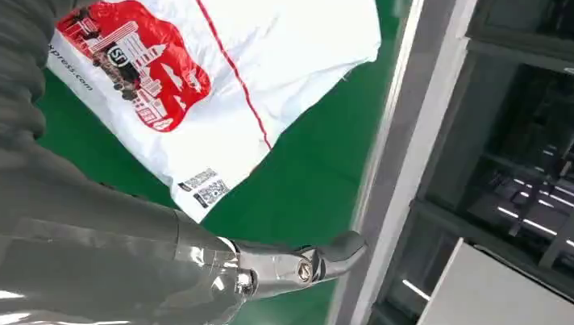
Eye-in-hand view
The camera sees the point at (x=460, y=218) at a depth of 2.83 m.
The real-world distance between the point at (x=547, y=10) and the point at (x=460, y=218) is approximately 1.57 m.
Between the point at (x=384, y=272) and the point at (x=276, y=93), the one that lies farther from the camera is the point at (x=384, y=272).
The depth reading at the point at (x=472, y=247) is 2.65 m.
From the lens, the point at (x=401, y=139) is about 2.54 m away.
